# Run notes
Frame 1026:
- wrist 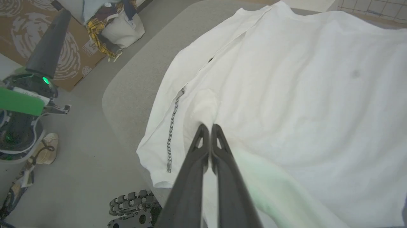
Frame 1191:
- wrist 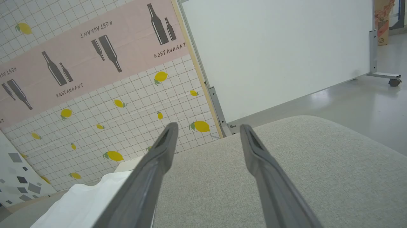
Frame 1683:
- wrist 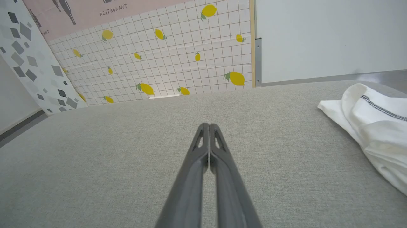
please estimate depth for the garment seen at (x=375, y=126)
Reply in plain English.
The picture puts the garment seen at (x=375, y=126) at a depth of 6.7 inches.
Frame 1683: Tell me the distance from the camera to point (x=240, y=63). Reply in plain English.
The distance from the camera to point (x=240, y=63) is 33.7 inches.
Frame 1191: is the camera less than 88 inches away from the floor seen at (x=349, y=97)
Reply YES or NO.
YES.
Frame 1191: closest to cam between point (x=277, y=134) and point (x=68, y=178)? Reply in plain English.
From the camera's viewpoint, the closer of point (x=277, y=134) and point (x=68, y=178) is point (x=277, y=134).
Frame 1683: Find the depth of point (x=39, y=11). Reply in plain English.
Measured from the camera, point (x=39, y=11) is 33.9 inches away.
